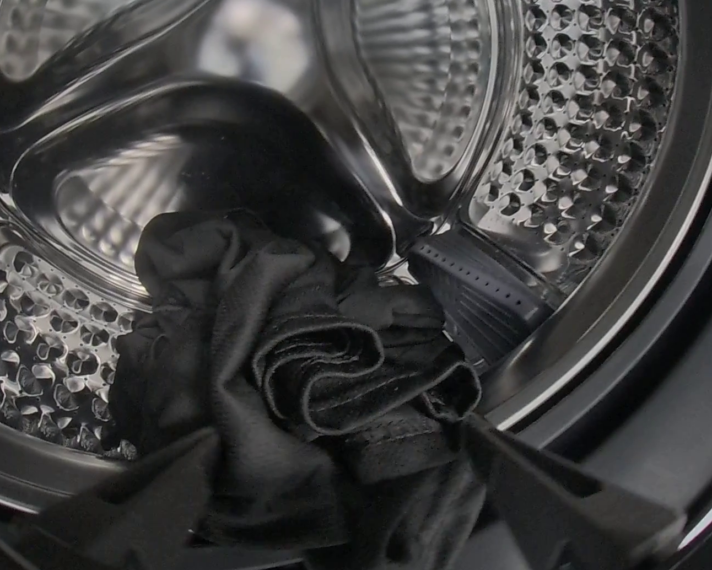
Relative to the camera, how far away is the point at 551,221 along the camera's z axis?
216mm

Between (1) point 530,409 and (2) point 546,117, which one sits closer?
(1) point 530,409

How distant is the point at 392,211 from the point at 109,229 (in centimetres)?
26.7

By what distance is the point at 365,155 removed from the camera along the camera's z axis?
0.776ft

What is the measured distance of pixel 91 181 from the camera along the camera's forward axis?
0.170 meters

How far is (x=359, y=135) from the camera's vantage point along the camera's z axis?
0.736 ft

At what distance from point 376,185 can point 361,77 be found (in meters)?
0.097

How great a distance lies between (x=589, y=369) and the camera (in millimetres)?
91

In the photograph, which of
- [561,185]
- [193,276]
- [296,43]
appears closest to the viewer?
[193,276]

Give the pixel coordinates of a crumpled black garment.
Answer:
(297, 374)

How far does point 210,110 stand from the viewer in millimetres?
167

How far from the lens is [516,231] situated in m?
0.245

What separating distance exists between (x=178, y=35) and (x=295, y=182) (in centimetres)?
14.5

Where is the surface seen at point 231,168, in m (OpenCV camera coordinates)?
(-0.099, -0.093, 0.207)

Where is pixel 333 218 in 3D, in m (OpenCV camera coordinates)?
(-0.022, -0.064, 0.272)

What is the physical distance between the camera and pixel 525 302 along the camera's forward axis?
0.593 ft

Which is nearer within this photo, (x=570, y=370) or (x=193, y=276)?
(x=570, y=370)

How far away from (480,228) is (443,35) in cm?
19.4
